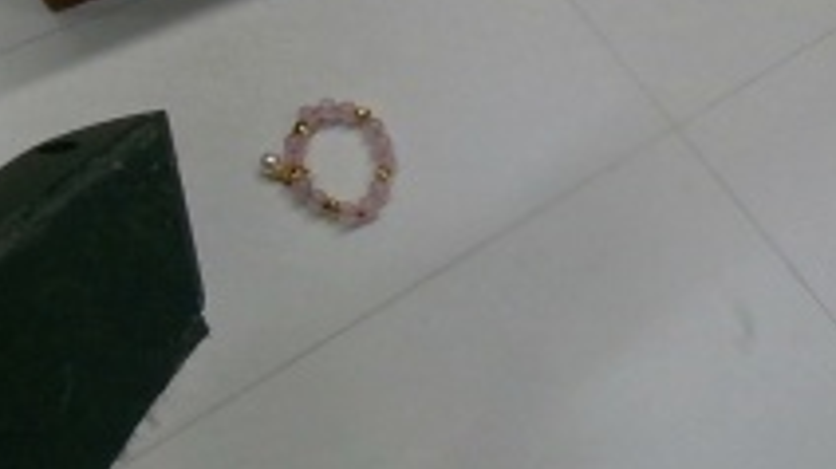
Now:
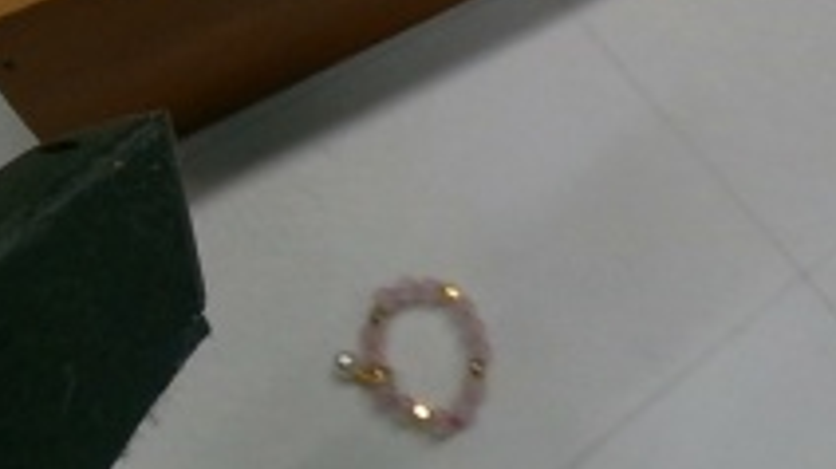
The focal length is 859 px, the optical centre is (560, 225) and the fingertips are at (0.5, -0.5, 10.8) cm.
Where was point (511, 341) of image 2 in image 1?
[414, 156]
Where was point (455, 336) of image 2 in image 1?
[366, 149]
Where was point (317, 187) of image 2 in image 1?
[256, 28]
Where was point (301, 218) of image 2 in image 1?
[241, 51]
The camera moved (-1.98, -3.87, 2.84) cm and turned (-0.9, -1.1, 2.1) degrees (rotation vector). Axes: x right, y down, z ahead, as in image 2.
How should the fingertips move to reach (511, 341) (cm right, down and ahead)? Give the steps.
Same point in image 1: (414, 156)
Lens distortion: small
With the camera's turn undone = (414, 156) rotated by (0.9, 1.1, -2.1) degrees = (428, 148)
Parallax in y = 148 - 341 = -193 px
Pixels from centre = 148 - 225 = -77 px
Depth = (focal length * move down - pixels from centre * move ahead) / parallax = (859 * (-3.87) - (-77) * 2.84) / (-193) = (-3324.33 - (-218.68)) / (-193) = -3105.65 / (-193) = 16.1 cm
Right of the camera = (x - centre x) * depth / focal length = (511 - 560) * 16.1 / 859 = -0.9 cm
Down from the camera = (y - centre y) * depth / focal length = (341 - 225) * 16.1 / 859 = 2.2 cm
From the fingertips = (right, down, depth) - fingertips = (-0.9, 2.2, 16.1) - (0.5, -0.5, 10.8) = (-1.4, 2.7, 5.3) cm
Between the fingers? no
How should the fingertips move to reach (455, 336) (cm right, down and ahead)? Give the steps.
Same point in image 1: (366, 149)
Lens distortion: small
With the camera's turn undone = (366, 149) rotated by (0.9, 1.1, -2.1) degrees = (380, 143)
Parallax in y = 143 - 336 = -193 px
Pixels from centre = 143 - 225 = -82 px
Depth = (focal length * move down - pixels from centre * move ahead) / parallax = (859 * (-3.87) - (-82) * 2.84) / (-193) = (-3324.33 - (-232.88)) / (-193) = -3091.45 / (-193) = 16.0 cm
Right of the camera = (x - centre x) * depth / focal length = (455 - 560) * 16.0 / 859 = -2.0 cm
Down from the camera = (y - centre y) * depth / focal length = (336 - 225) * 16.0 / 859 = 2.1 cm
From the fingertips = (right, down, depth) - fingertips = (-2.0, 2.1, 16.0) - (0.5, -0.5, 10.8) = (-2.5, 2.6, 5.2) cm
Between the fingers? no
